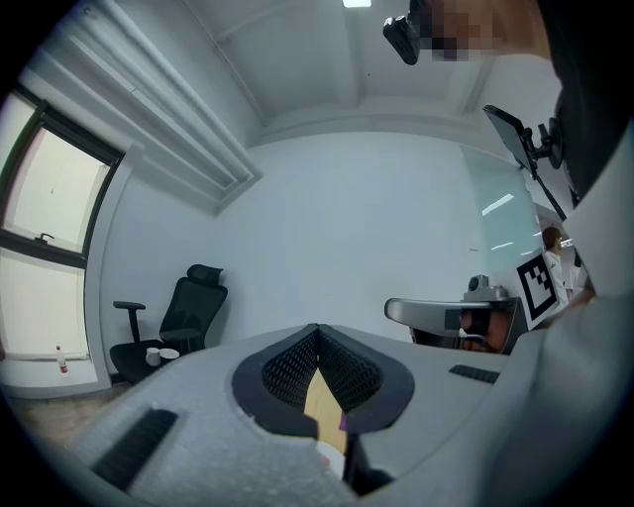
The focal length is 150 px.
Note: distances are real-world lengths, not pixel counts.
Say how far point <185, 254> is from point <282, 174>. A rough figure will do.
47in

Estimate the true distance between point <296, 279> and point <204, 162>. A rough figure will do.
57in

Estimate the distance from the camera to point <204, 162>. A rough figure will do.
45in

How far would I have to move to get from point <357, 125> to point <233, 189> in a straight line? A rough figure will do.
63in

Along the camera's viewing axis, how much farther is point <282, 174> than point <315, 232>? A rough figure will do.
8in

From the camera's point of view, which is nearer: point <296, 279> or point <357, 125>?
point <296, 279>

